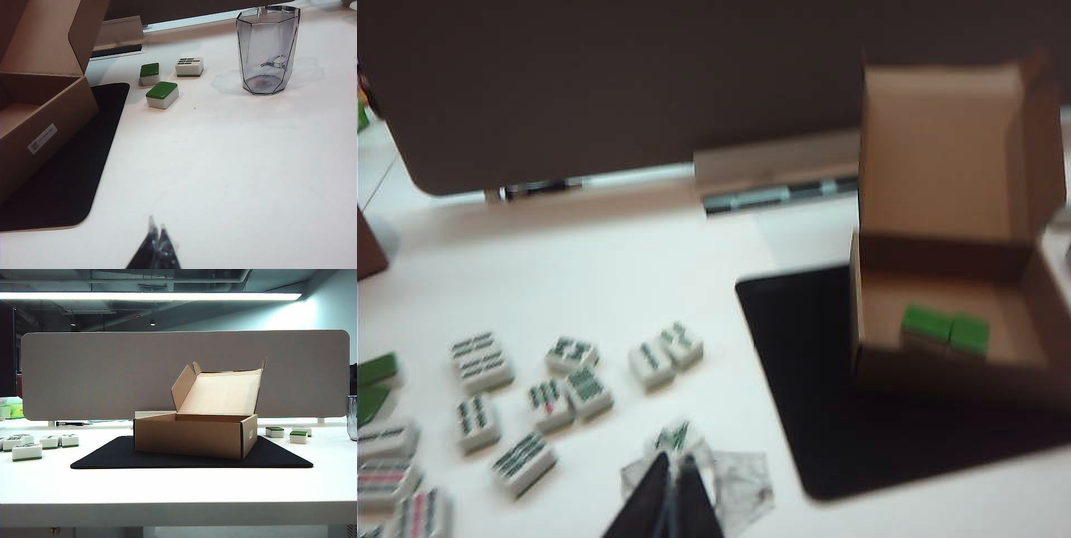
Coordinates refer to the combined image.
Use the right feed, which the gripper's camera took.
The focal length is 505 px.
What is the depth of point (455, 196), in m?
0.80
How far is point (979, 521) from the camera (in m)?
0.40
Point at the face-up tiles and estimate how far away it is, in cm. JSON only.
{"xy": [587, 388], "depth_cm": 48.1}
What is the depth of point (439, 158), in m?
0.76
